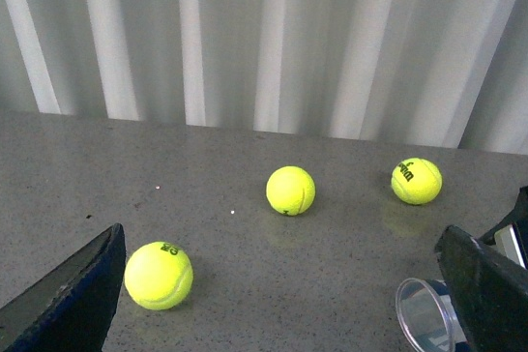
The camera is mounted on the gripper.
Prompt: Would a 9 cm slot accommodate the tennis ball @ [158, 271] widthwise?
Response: yes

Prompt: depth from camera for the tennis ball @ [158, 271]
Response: 36.8 cm

